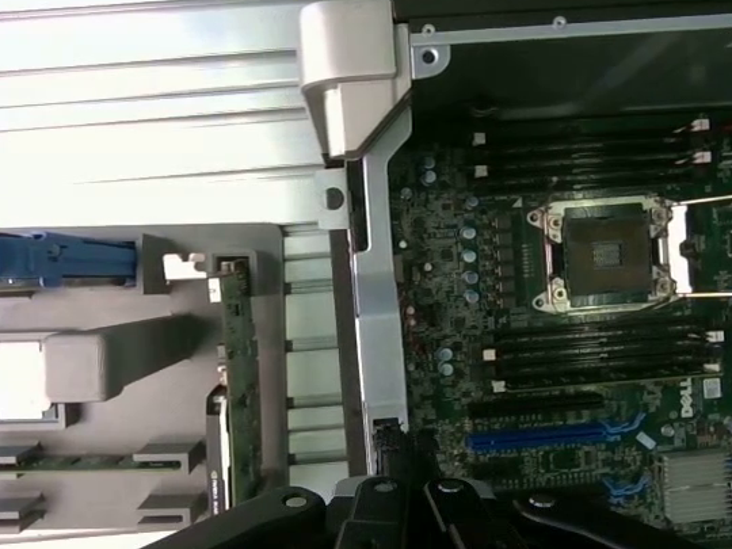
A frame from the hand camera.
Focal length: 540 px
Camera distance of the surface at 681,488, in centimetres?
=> 34.5cm or so.
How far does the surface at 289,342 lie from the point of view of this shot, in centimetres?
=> About 36.9cm from the camera.
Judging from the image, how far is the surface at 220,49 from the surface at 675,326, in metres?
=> Roughly 0.358m.
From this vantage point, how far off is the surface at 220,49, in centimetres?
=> Its depth is about 36.7cm.
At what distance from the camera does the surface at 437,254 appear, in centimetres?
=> It's 34.8cm away.
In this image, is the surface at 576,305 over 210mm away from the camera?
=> Yes
